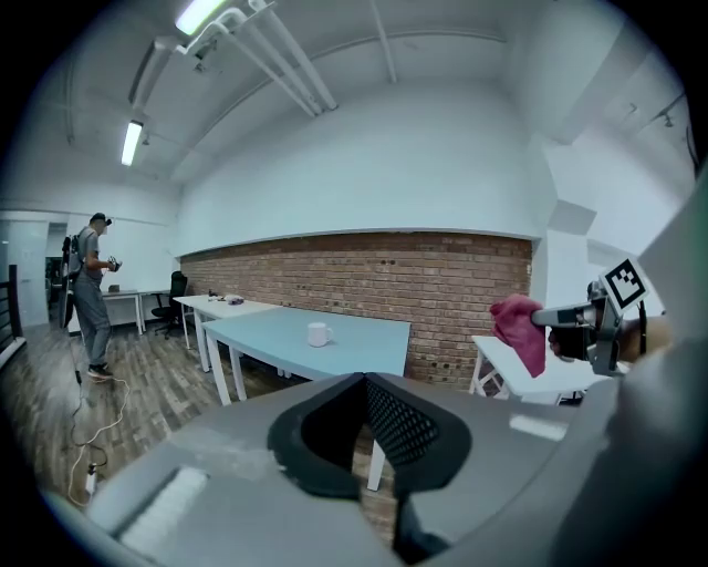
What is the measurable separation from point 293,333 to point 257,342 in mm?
200

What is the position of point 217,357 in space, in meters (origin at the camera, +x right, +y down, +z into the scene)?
(-0.920, 0.448, 0.856)

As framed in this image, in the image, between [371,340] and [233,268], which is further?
[233,268]

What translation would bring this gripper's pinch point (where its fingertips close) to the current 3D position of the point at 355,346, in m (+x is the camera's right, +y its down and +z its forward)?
(-0.021, 0.209, 0.629)

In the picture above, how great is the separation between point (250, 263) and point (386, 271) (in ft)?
5.045

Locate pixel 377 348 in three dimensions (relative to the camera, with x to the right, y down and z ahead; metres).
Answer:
(0.086, 0.267, 0.719)

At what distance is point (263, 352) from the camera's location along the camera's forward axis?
1.989 feet

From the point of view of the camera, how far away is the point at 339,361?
587 millimetres

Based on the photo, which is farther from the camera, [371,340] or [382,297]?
[382,297]

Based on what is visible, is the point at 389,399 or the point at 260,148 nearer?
the point at 389,399

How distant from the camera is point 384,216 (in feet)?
3.548

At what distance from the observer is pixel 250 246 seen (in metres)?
1.713

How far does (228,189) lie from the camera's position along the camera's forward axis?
169.1 centimetres

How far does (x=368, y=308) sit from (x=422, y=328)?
1.384 ft

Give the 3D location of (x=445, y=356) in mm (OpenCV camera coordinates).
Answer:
(634, 494, 1098)

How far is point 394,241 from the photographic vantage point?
119.3 centimetres

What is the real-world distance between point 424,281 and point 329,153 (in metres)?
1.321

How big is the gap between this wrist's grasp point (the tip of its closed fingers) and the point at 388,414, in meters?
0.036

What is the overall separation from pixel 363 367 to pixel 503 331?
1.466ft

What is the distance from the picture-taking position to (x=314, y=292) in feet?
4.700

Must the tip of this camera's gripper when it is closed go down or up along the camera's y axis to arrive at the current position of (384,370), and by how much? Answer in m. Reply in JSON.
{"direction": "down", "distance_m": 0.228}

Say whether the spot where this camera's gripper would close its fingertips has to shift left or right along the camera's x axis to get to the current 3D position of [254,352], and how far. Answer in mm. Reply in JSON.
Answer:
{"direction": "left", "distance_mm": 452}

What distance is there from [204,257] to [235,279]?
1.114 m

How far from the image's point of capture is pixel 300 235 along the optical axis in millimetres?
1336

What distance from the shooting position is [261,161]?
1470mm

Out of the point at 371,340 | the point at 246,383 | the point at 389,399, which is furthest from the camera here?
the point at 246,383

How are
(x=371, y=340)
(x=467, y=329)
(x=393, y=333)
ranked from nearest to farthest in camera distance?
1. (x=371, y=340)
2. (x=393, y=333)
3. (x=467, y=329)
